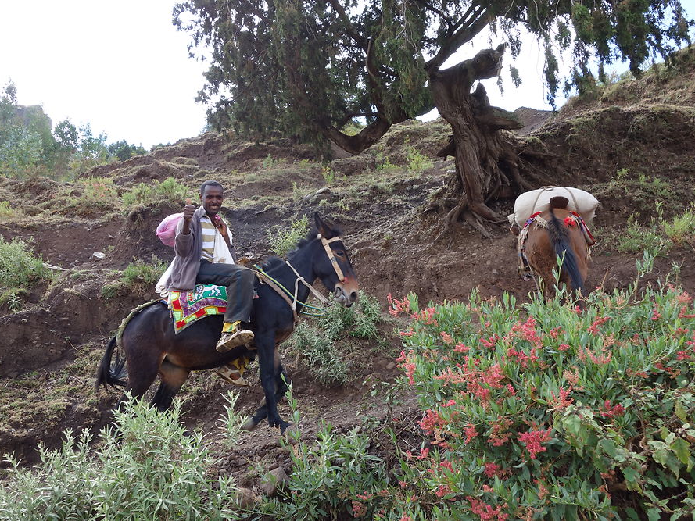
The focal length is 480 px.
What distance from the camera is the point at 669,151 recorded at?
11.1 m

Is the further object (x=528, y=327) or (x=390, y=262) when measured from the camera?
(x=390, y=262)

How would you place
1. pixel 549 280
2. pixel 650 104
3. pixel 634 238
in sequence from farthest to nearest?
pixel 650 104
pixel 634 238
pixel 549 280

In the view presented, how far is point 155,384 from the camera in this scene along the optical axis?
738cm

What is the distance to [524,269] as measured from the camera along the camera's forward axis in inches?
263

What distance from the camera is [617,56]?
8.27m

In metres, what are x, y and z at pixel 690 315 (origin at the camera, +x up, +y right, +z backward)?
(-0.28, 1.74, -2.51)

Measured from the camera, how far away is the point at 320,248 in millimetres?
5131

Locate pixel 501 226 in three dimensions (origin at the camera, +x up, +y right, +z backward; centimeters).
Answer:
(72, 323, -1027)

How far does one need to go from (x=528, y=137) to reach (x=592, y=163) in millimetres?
1559

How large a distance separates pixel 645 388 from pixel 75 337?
28.6ft

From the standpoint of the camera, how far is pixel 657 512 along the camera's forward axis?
79.0 inches

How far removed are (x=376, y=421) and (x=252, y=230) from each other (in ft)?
29.4

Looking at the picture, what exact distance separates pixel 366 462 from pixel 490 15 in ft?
26.5

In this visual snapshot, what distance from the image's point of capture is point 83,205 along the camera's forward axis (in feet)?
45.7

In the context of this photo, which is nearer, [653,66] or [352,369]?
[352,369]

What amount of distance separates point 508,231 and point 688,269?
307cm

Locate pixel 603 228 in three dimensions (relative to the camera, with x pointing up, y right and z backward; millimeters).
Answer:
(623, 4979, -9568)

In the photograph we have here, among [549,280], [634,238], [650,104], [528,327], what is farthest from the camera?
[650,104]

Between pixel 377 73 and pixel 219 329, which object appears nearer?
pixel 219 329

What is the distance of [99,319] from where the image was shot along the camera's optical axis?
884 centimetres

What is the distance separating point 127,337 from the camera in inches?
189

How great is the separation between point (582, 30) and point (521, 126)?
329 centimetres
